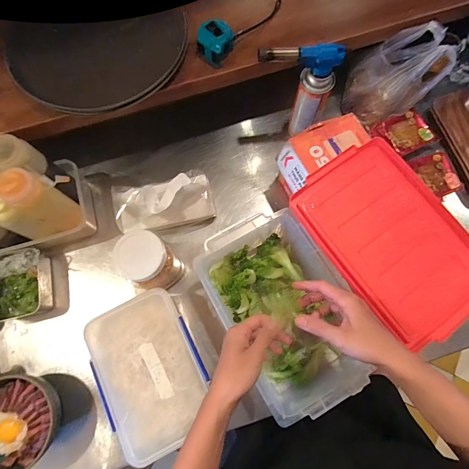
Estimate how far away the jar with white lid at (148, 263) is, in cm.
58.4
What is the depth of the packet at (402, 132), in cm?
68.8
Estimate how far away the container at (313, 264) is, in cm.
56.2
